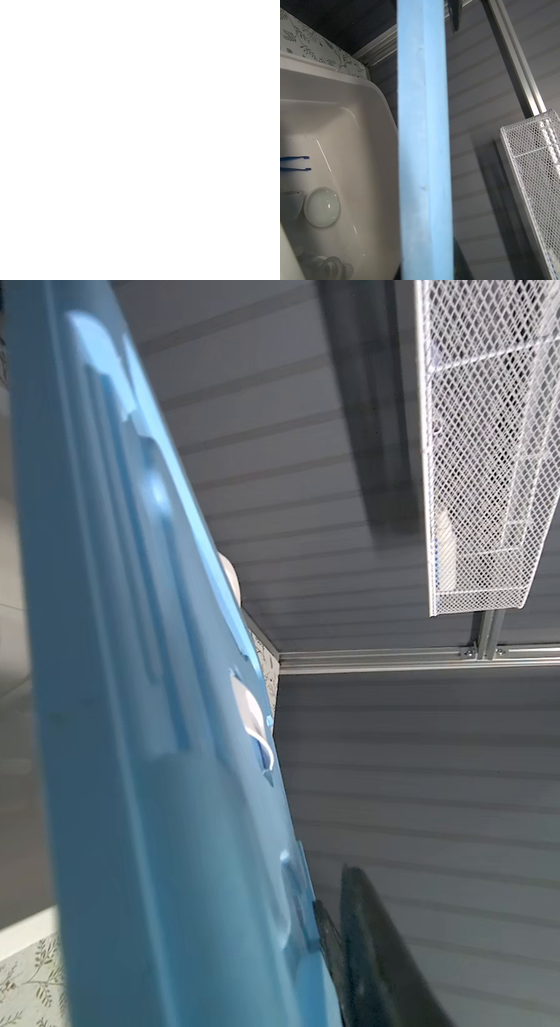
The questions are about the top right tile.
Question: Lateral offset direction of the white dish at x=322, y=206 relative to the TCP: left or right?
Answer: Left

Question: Going 15 inches along the direction the fingers point: short of the white dish at x=322, y=206 still? (yes/no)
Answer: No

